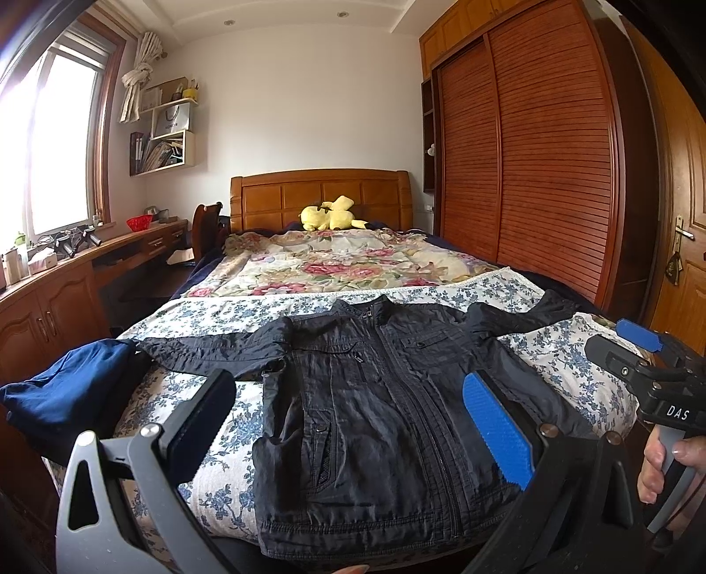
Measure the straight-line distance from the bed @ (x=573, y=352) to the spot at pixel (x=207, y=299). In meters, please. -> approx 1.120 meters
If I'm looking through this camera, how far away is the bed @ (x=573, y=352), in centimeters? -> Somewhere near 45.6 centimeters.
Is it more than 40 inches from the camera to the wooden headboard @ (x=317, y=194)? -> Yes
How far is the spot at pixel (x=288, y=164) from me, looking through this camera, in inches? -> 76.3 inches.
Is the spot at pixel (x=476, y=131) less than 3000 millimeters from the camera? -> Yes
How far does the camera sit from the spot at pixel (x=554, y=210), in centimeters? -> Close to 83.1 centimeters.
